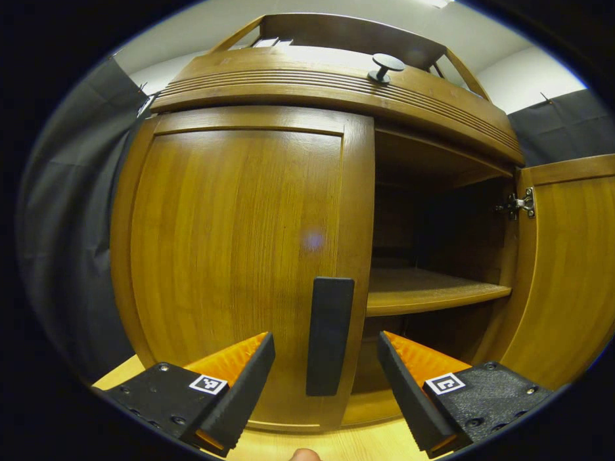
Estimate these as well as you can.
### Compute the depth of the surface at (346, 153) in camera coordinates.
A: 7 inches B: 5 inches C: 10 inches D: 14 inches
A: 7 inches

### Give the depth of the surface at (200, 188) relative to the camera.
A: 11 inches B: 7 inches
B: 7 inches

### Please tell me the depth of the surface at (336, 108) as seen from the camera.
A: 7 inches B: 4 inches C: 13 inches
A: 7 inches

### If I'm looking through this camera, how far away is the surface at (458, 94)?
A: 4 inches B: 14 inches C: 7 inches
C: 7 inches

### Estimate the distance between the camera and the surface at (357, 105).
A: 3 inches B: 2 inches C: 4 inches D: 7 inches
D: 7 inches

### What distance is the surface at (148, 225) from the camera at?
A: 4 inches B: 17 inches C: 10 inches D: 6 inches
D: 6 inches

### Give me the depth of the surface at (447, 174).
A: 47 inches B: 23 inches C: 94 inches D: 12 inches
D: 12 inches

